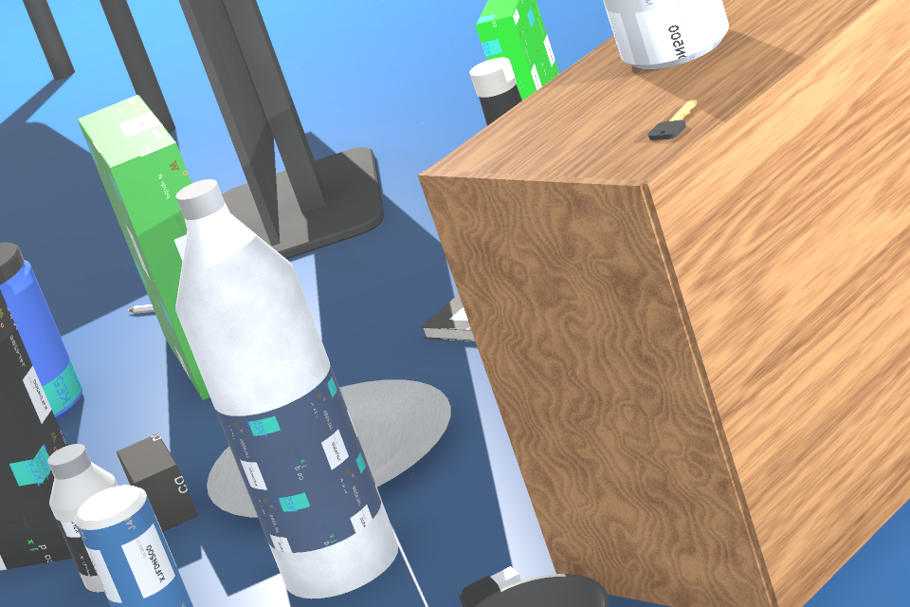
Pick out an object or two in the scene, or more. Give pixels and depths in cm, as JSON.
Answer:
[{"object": "key", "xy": [673, 124], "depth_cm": 159.2}, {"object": "bottle", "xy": [279, 403], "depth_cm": 180.7}]

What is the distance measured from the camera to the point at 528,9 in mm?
2328

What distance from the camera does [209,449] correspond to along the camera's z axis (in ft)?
7.08

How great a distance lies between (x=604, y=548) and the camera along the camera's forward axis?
173.1 cm

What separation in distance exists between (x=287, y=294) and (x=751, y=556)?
0.38 metres

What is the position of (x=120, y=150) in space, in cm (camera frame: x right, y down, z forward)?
(-28.2, -12.9, 219.3)

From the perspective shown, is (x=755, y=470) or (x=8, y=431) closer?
(x=755, y=470)

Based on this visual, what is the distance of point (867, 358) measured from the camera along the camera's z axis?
169.8 cm

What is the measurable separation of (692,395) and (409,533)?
0.39 m

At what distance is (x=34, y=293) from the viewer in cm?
228.0

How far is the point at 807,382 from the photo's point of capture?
1653mm

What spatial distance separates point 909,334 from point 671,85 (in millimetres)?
239

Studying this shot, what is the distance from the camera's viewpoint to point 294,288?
1804 mm

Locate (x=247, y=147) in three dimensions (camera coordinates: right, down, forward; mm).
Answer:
(-181, -136, 2272)

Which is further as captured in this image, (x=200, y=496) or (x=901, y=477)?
(x=200, y=496)

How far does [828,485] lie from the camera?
1677 mm

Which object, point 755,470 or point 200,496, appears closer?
point 755,470

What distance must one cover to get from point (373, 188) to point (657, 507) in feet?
3.07
